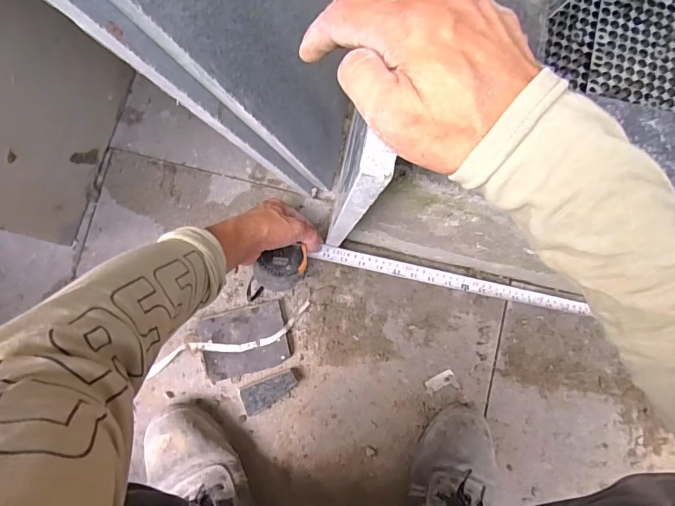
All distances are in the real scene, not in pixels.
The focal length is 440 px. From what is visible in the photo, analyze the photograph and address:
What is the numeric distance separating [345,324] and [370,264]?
0.093 meters

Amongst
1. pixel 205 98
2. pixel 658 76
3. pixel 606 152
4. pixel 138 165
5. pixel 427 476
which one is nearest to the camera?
pixel 606 152

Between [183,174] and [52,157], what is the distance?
0.524 feet

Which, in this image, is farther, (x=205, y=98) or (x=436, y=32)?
(x=205, y=98)

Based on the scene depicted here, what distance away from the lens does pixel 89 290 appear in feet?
0.927

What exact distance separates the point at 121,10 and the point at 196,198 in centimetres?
36.1

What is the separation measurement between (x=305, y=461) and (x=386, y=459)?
0.113 m

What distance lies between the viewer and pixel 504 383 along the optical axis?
633 millimetres

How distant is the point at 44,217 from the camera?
54.1 centimetres

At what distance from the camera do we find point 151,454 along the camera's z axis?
21.17 inches

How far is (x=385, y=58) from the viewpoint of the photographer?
8.61 inches

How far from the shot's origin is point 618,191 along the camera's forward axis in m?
0.195

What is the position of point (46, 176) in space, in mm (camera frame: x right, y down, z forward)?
(-349, -92, 527)

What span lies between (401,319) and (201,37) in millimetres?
440

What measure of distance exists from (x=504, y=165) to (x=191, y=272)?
0.895 feet

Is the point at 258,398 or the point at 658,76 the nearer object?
the point at 258,398

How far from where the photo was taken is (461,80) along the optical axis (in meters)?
0.197

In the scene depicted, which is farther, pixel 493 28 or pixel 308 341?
pixel 308 341

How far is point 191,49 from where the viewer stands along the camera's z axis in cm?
32.8

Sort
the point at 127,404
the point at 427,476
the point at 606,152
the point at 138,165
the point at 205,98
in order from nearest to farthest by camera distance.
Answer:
the point at 606,152 < the point at 127,404 < the point at 205,98 < the point at 427,476 < the point at 138,165

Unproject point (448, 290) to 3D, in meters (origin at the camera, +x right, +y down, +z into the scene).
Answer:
(0.162, 0.055, 0.640)

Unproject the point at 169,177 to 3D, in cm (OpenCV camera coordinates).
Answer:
(-24.2, -10.9, 63.2)

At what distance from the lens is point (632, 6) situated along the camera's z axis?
2.974ft
